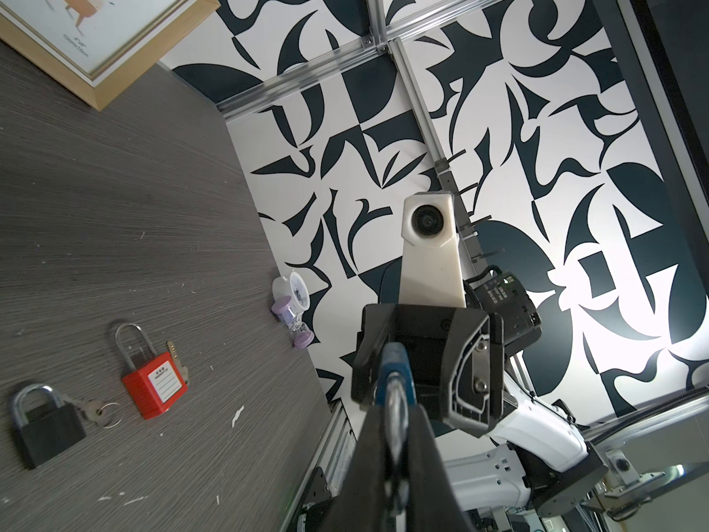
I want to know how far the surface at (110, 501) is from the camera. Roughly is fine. Roughly 27 cm.
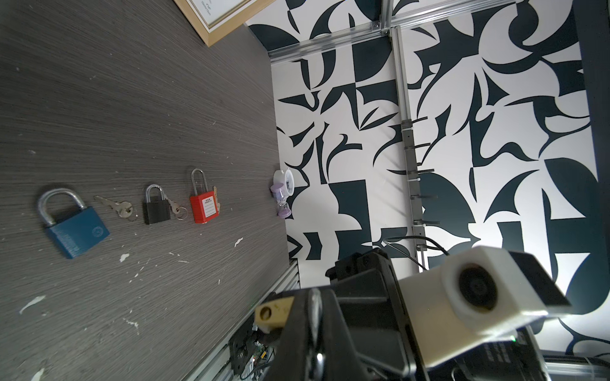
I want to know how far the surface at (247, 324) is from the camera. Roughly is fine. Roughly 47 cm.
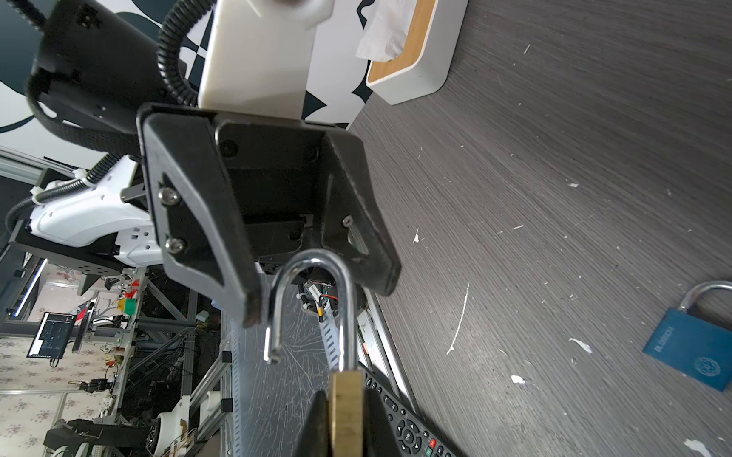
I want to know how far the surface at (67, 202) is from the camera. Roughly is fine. Roughly 28 cm.
